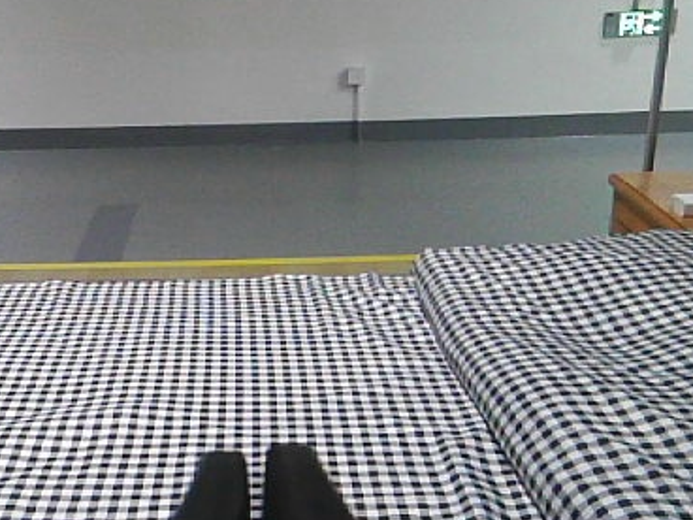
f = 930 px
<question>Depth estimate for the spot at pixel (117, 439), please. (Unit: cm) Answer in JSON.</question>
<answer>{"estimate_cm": 103.2}</answer>
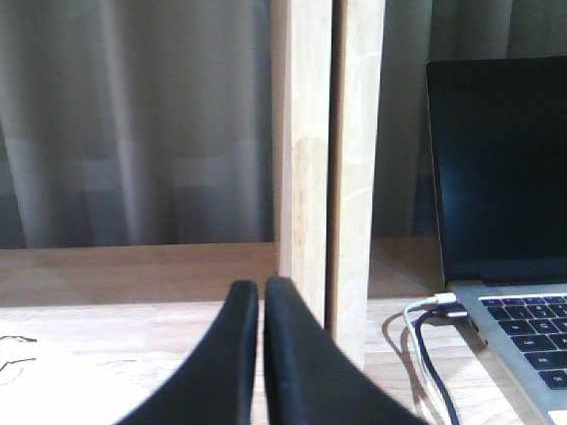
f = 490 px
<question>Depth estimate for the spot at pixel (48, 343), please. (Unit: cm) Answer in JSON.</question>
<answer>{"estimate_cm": 41.2}</answer>
